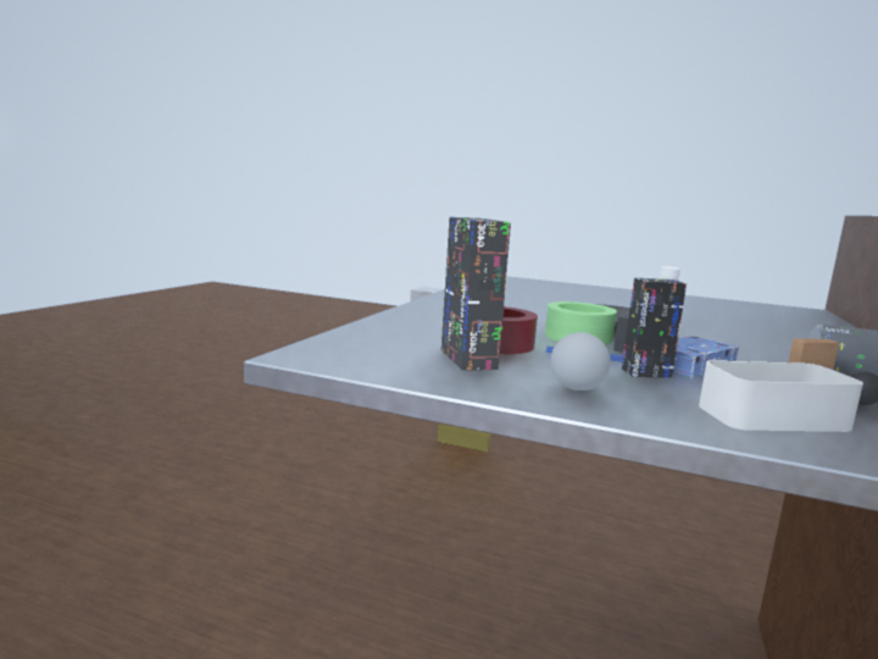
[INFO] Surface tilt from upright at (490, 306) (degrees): 0 degrees
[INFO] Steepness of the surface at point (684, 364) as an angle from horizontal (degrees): 90 degrees
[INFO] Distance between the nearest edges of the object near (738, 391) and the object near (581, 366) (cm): 9.9 centimeters
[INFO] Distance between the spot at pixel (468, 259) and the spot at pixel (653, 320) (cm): 24.3 centimeters
